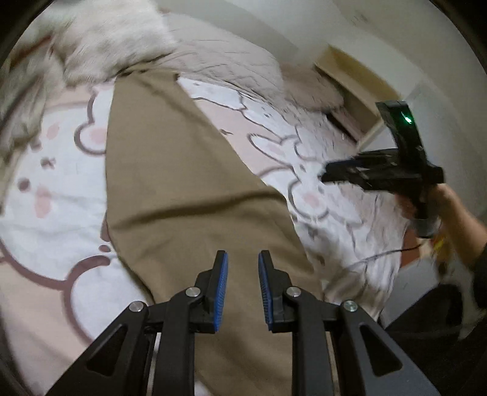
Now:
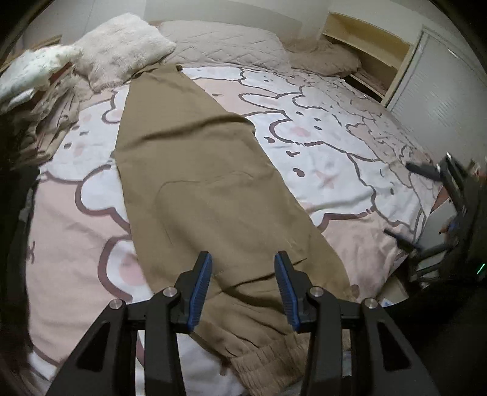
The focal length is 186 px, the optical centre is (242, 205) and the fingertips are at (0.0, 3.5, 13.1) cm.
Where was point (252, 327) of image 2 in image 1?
out of view
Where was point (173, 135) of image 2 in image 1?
[201, 213]
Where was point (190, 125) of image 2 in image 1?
[223, 201]
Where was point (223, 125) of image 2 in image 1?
[260, 203]
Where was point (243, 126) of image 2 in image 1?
[280, 207]
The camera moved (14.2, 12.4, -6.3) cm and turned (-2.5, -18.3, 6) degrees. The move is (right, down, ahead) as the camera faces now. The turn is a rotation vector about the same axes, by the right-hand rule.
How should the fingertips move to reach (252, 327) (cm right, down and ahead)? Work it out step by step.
Match in image 1: out of view, so can't triangulate
Depth ≈ 15.6 cm
Right of the camera ≈ 1.0 cm
Down from the camera ≈ 12.1 cm
Offset = (right, down, depth) − fingertips = (1.0, 12.1, 15.6) − (0.0, 3.5, 13.1) = (1.0, 8.6, 2.5) cm
Between the fingers? no
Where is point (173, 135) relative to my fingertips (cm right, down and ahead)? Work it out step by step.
Match in image 1: (201, 213)
Lens distortion: too large to triangulate
Depth ≈ 29.4 cm
Right of the camera ≈ -12.1 cm
Down from the camera ≈ -12.3 cm
Offset = (right, down, depth) − fingertips = (-12.1, -12.3, 29.4) − (0.0, 3.5, 13.1) = (-12.1, -15.8, 16.3) cm
Between the fingers? no
